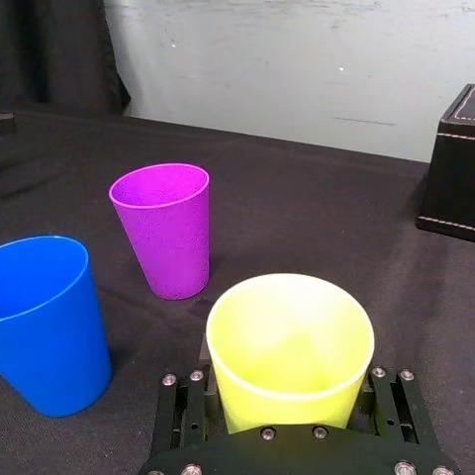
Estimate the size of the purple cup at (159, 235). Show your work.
Real span ≈ 9.3 cm
Opposite edges: (159, 164), (159, 295)
Span in pixels = 295 - 164 = 131 px
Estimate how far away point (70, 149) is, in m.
0.544
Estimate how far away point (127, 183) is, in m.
0.265
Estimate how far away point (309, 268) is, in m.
0.302
